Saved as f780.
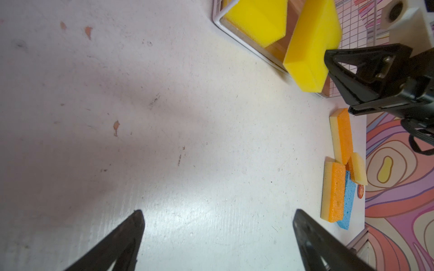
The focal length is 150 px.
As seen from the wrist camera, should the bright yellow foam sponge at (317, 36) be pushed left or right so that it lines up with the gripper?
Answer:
left
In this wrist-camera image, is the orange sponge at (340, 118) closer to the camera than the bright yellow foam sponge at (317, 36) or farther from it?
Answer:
farther
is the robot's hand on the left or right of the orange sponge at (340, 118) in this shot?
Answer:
left
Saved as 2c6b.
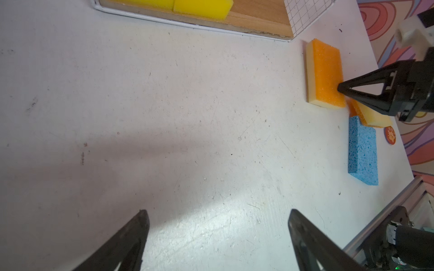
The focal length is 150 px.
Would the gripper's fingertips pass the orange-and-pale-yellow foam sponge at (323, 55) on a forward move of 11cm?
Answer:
nope
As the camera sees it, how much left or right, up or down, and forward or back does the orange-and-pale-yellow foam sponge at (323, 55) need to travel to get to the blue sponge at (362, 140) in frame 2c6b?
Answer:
right: 9.8cm / down: 15.3cm / forward: 2.4cm
